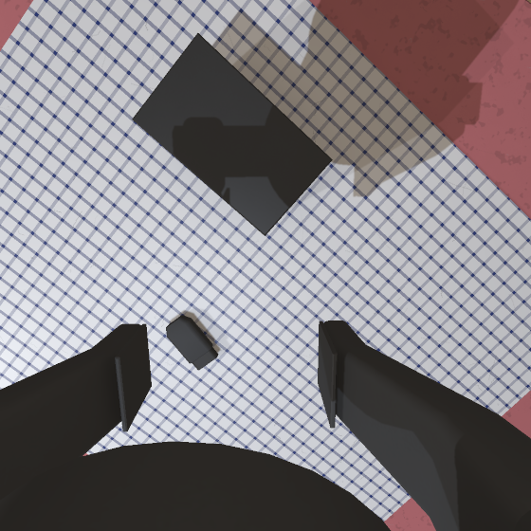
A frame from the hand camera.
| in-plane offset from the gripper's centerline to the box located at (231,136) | 0.4 centimeters to the left, 8.0 centimeters up. |
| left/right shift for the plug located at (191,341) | 4.1 centimeters to the left. |
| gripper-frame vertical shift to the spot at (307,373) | 8.5 centimeters down. |
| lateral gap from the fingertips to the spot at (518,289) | 19.7 centimeters to the right. |
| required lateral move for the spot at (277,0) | Right. |
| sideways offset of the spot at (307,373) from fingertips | 4.5 centimeters to the right. |
